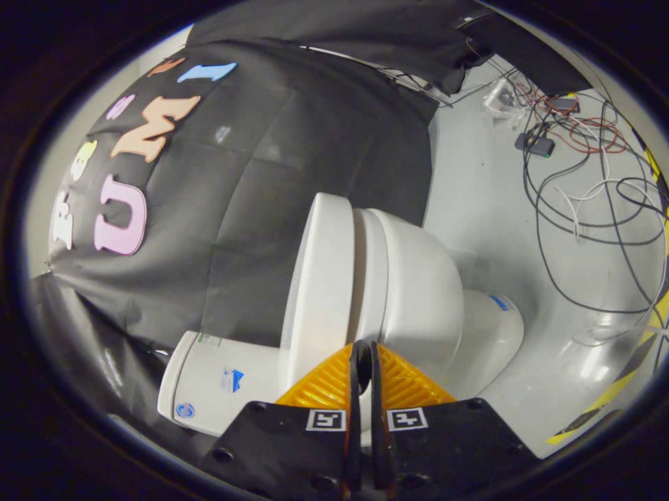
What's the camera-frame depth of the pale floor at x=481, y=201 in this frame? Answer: Roughly 523 millimeters.
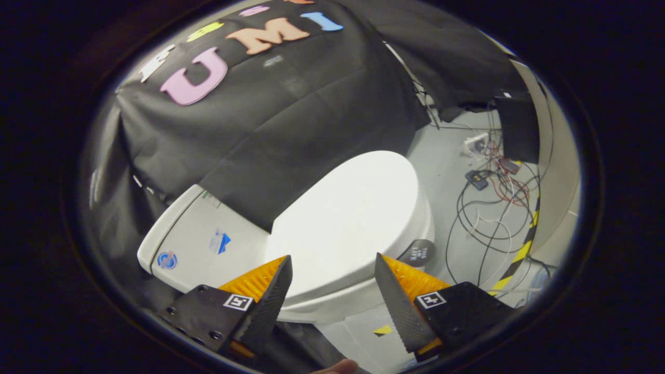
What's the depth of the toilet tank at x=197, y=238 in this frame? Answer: Roughly 285 millimeters.
